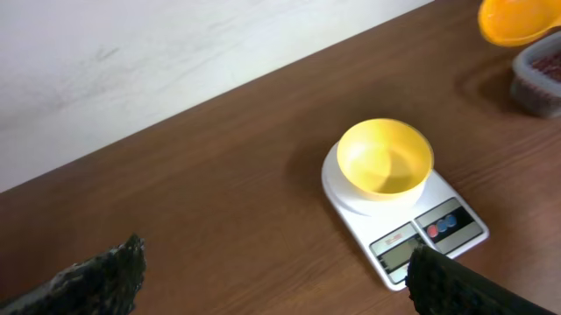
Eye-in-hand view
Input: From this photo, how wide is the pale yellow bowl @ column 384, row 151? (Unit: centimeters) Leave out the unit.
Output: 11.5
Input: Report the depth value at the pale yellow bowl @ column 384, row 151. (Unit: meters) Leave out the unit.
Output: 0.423
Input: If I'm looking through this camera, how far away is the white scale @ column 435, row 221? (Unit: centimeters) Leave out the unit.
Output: 37.6
